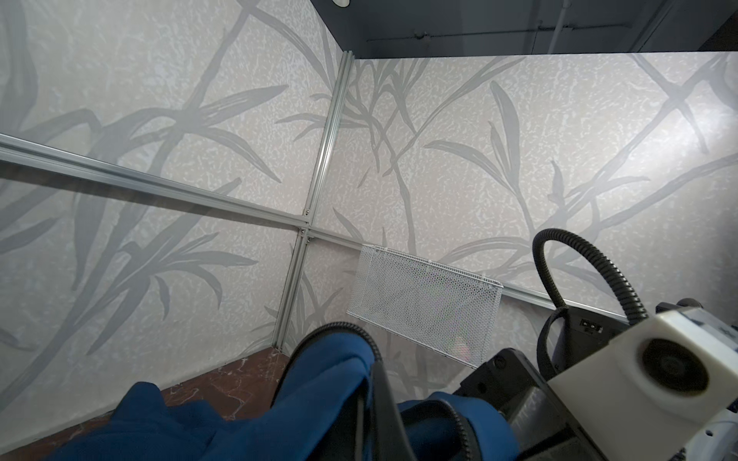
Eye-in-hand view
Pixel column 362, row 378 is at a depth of 79 mm.
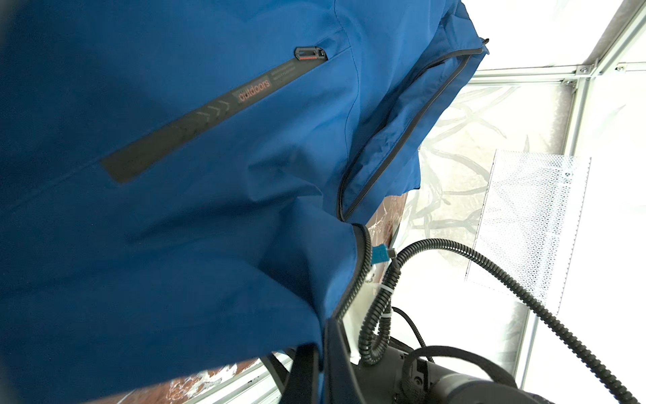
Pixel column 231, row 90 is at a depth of 140 mm.
